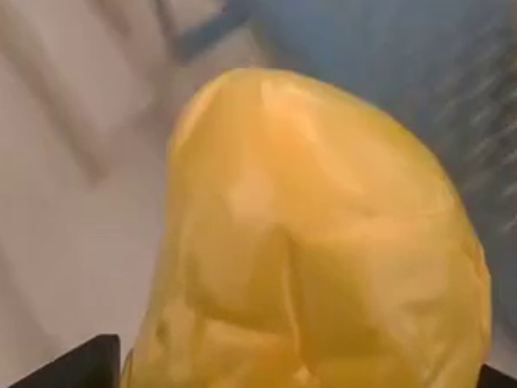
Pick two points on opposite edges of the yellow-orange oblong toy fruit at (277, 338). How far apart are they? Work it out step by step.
Actual size ≈ 4.5 cm
Edges: (147, 313), (476, 377)
Size in the image = sqrt((476 - 147)^2 + (377 - 313)^2) = 335 px
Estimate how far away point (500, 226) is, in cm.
16.7
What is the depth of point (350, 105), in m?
0.080
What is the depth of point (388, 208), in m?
0.072
